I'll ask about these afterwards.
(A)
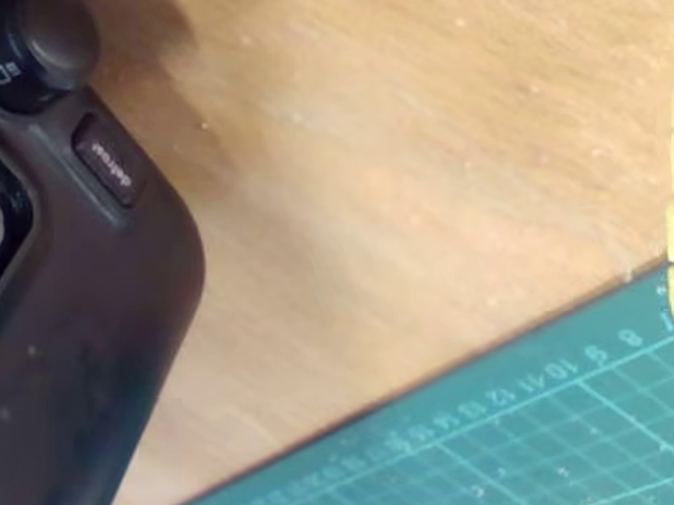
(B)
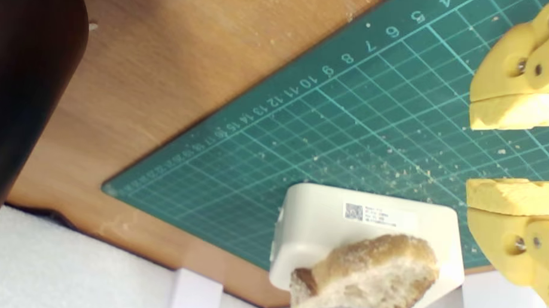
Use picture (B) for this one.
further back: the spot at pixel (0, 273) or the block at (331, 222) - the spot at pixel (0, 273)
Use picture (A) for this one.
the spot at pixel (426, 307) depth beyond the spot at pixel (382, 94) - 6.5 cm
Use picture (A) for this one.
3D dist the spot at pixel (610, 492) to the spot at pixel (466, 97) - 19.9 cm
